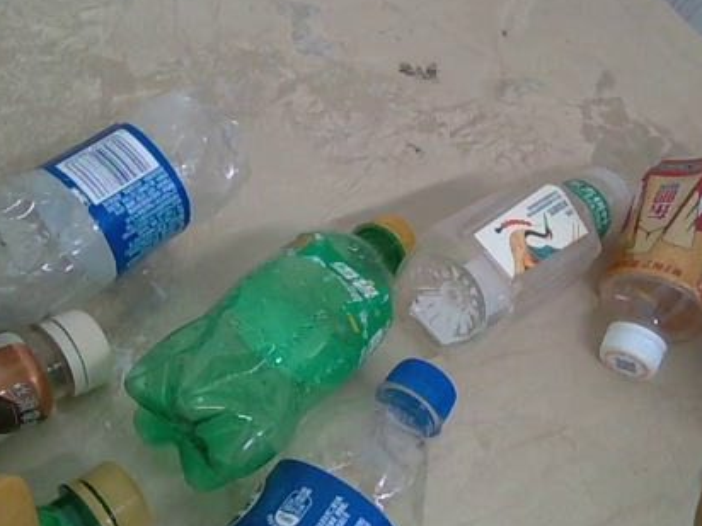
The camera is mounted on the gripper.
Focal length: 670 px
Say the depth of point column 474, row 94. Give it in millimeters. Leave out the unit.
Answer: 455
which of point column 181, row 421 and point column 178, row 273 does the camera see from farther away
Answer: point column 178, row 273
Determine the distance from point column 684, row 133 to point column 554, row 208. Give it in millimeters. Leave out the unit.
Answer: 246
